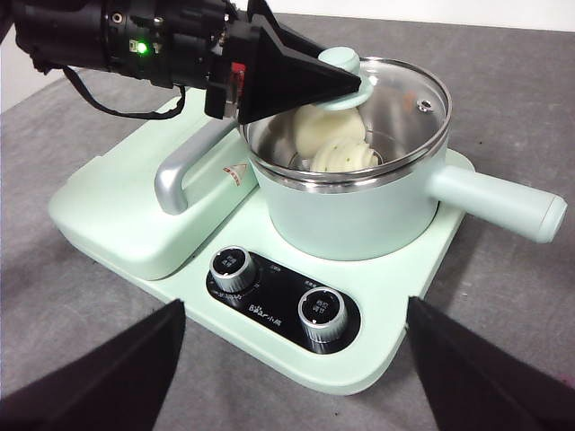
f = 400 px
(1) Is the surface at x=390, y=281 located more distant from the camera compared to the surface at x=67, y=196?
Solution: no
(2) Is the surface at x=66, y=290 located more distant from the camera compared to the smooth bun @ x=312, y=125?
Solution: yes
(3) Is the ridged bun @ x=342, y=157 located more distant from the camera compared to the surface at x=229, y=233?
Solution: no
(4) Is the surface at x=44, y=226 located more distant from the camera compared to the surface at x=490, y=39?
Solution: no
